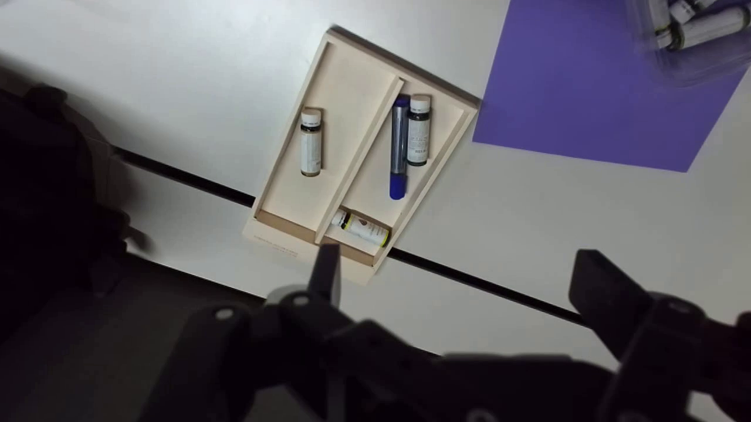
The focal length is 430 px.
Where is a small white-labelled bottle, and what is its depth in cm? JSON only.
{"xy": [419, 131], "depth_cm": 48.1}
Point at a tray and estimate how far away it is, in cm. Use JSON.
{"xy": [358, 75], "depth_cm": 47.2}
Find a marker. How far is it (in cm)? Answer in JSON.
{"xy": [399, 143], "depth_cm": 49.6}
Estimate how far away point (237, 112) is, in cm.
50.6
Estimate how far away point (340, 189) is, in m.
0.544
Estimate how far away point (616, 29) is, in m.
0.436
